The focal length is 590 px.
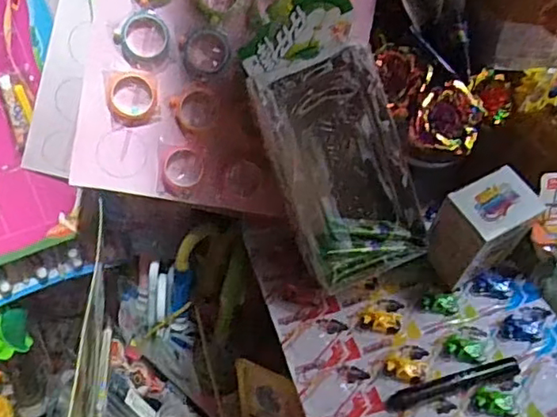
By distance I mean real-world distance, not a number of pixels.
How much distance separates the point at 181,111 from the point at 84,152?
10.7 centimetres

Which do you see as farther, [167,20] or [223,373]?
[223,373]

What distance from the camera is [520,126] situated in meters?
0.697

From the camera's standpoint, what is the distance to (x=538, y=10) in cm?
59.7

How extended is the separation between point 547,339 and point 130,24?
1.734 ft

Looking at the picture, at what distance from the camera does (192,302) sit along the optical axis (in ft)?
2.497

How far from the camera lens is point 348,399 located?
0.567 meters

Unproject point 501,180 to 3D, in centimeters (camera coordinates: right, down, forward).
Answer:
(22.1, -2.8, 57.8)

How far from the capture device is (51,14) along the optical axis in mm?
623

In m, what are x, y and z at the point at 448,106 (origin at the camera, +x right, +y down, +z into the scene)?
(0.179, -0.107, 0.613)

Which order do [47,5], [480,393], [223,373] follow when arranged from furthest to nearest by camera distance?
[223,373], [47,5], [480,393]

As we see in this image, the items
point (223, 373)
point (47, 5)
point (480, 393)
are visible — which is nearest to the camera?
point (480, 393)

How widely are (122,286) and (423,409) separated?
0.443 metres

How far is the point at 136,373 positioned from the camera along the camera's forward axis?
0.806 m

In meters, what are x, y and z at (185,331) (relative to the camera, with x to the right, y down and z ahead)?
(-0.121, 0.160, 0.771)

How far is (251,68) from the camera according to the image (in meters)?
0.550

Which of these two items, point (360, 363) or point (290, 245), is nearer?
point (360, 363)

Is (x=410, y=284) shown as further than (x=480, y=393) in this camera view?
Yes

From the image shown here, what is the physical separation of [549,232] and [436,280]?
125 mm

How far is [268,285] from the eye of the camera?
64.8 centimetres

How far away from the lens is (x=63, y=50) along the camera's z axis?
0.624 m

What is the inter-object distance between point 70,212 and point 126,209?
0.209 ft

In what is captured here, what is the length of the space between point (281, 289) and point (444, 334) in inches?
6.96
